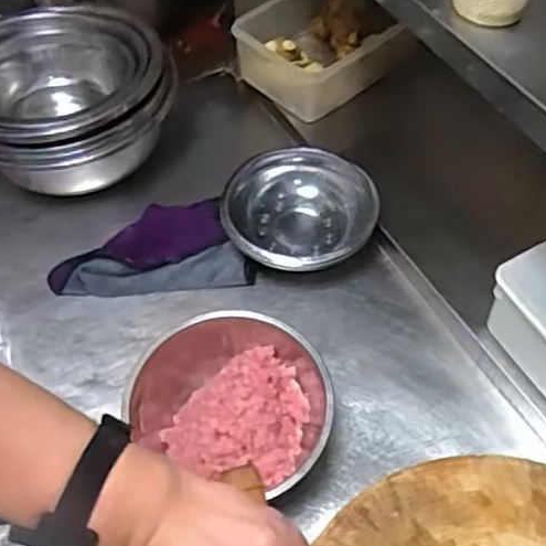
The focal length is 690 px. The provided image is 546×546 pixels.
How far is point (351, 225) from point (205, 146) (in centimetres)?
22.2

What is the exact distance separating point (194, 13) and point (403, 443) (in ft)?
2.25

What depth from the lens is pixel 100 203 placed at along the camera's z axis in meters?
0.88

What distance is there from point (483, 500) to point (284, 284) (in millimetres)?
334

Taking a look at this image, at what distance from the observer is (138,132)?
0.79 meters

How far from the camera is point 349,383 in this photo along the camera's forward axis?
28.72 inches

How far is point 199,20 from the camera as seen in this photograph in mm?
1026

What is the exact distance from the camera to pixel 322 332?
762mm

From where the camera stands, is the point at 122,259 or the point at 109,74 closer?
the point at 122,259

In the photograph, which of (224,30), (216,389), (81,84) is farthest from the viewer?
(224,30)

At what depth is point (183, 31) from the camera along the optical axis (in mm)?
1034

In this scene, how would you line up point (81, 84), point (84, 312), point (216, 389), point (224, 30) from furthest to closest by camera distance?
point (224, 30) > point (81, 84) > point (84, 312) > point (216, 389)

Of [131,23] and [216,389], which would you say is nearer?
[216,389]

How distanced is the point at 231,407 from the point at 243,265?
0.633 feet

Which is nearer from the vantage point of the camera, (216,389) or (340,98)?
(216,389)

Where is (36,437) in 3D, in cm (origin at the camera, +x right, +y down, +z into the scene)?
(-13.4, 9.3, 39.1)

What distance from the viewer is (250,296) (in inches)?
31.22

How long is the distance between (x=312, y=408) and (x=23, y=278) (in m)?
0.38

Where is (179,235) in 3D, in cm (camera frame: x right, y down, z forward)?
(-11.0, -4.4, 80.5)

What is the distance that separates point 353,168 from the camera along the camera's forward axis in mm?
812

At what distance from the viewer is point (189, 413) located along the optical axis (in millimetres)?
683

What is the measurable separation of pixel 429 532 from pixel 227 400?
218mm

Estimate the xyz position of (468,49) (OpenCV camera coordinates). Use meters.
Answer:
(0.165, -0.189, 0.580)
